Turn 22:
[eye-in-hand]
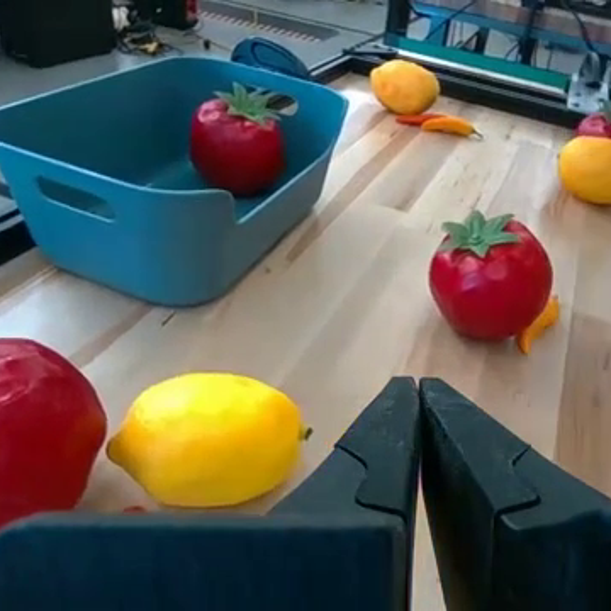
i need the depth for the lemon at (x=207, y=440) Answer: 192 mm
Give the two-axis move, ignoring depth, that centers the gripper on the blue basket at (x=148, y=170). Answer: 176 mm left, 14 mm up
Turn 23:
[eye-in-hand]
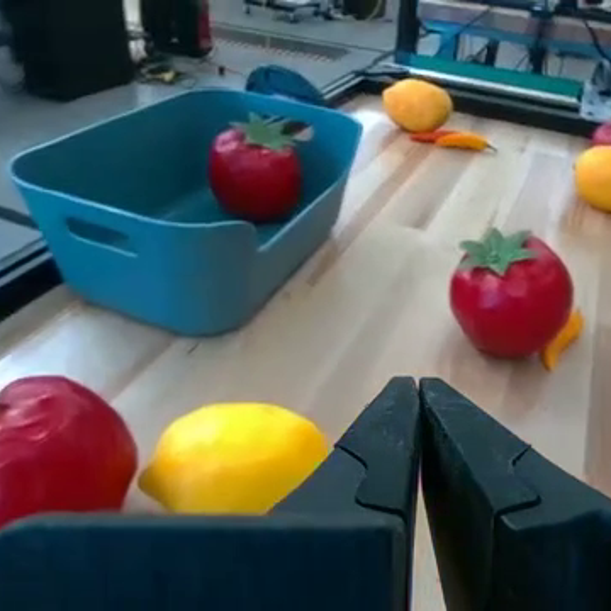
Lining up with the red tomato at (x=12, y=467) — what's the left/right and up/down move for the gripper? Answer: 119 mm left, 46 mm down
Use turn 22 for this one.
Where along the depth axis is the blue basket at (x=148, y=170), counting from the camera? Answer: 403 mm
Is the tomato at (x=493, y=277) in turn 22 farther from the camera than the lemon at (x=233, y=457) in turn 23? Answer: Yes
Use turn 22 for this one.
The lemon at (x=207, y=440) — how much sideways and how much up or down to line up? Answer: 68 mm left, 53 mm down
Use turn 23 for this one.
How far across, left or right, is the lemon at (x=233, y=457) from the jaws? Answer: 60 mm left
